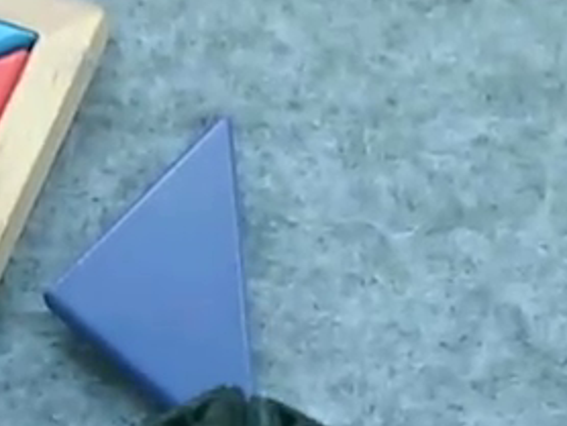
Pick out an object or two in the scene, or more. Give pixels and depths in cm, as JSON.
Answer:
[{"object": "dark-blue triangle", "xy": [170, 274], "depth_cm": 15.8}]

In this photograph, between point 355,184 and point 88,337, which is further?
point 355,184

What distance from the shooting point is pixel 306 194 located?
0.575ft

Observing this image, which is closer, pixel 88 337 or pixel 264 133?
pixel 88 337

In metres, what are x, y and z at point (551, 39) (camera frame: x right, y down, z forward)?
(0.055, -0.036, 0.189)

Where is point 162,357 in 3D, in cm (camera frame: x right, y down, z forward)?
(-2.0, 2.4, 15.3)

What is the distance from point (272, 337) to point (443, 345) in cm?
3.1

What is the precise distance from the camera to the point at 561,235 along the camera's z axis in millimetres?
175

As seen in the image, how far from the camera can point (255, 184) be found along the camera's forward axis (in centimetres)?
17.5

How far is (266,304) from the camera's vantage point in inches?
6.60

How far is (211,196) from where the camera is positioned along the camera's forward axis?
0.163 metres

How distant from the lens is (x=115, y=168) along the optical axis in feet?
0.575

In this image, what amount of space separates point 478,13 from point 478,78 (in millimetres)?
15

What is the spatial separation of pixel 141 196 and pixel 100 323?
0.077ft

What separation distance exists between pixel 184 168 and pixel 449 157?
5.2cm

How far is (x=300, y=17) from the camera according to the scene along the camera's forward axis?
0.188 m

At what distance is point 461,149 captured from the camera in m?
0.180
